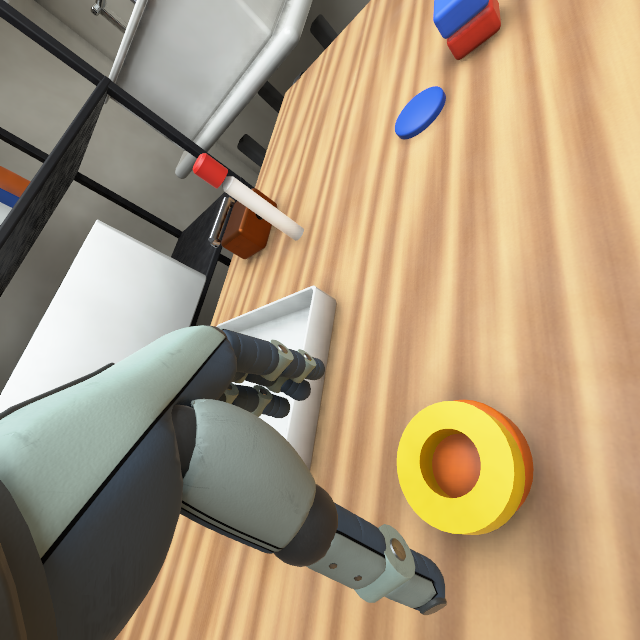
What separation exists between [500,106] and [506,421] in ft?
0.943

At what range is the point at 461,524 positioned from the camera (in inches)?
6.91

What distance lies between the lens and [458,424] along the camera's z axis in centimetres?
19.7

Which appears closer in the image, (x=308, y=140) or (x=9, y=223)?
(x=308, y=140)

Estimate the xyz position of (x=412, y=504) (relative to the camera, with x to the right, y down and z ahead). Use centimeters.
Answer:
(5.2, 10.5, 19.8)

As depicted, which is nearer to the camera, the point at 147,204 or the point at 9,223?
the point at 9,223

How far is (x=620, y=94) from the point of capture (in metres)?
0.240

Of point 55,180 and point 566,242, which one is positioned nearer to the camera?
point 566,242

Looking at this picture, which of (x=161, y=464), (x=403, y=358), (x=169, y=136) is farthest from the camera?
(x=169, y=136)

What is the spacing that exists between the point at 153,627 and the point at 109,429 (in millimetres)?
479

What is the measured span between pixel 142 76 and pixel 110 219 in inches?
36.59

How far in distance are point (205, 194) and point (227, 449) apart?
8.944 ft

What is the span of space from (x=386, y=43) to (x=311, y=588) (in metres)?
0.723

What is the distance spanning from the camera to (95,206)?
1.990 m

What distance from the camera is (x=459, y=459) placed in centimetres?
20.3

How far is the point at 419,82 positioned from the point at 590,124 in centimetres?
26.0

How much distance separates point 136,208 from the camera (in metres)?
1.828

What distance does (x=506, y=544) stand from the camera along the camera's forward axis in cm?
18.5

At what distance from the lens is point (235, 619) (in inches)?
11.92

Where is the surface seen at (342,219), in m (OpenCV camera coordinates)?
(0.029, -0.127, 0.442)

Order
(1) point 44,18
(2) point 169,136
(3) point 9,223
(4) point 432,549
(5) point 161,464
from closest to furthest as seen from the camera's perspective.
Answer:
(5) point 161,464 < (4) point 432,549 < (3) point 9,223 < (2) point 169,136 < (1) point 44,18

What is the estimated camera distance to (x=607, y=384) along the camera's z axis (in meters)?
0.182

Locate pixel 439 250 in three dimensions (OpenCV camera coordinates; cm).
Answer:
(10.4, -6.0, 30.3)
